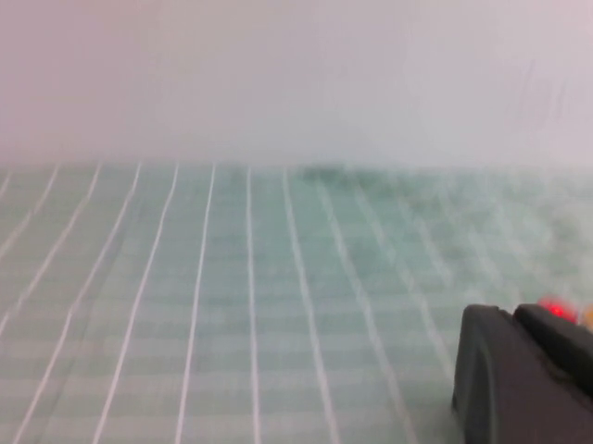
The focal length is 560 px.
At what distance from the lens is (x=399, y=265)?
1.800 ft

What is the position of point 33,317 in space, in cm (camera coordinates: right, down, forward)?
(-20.7, 7.2, 45.8)

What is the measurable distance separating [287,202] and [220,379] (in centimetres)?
32.4

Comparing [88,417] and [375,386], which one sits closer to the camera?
[88,417]

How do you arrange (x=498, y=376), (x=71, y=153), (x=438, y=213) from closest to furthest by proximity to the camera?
(x=498, y=376) < (x=438, y=213) < (x=71, y=153)

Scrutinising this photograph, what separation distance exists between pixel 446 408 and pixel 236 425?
0.139m

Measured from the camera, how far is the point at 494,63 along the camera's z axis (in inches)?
29.01

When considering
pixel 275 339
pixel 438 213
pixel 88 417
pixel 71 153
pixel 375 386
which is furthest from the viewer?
pixel 71 153

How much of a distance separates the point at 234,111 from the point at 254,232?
211mm

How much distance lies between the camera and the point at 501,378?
0.087 metres

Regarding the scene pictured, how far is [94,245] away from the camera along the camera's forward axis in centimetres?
57.0

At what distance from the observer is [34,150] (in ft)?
2.440

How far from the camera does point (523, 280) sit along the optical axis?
1.746 ft

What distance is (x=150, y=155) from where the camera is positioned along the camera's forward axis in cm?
76.1

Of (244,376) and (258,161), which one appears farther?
(258,161)

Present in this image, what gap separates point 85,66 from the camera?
69.7 cm

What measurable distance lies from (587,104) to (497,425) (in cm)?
82.0

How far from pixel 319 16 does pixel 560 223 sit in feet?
1.230

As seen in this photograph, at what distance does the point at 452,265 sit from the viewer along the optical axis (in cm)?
55.1

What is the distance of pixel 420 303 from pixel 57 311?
305 millimetres

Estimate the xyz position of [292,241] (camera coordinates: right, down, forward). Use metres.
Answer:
(0.002, 0.013, 0.591)

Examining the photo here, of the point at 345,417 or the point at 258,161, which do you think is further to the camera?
the point at 258,161

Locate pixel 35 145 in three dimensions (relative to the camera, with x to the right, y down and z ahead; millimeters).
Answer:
(-333, -110, 741)
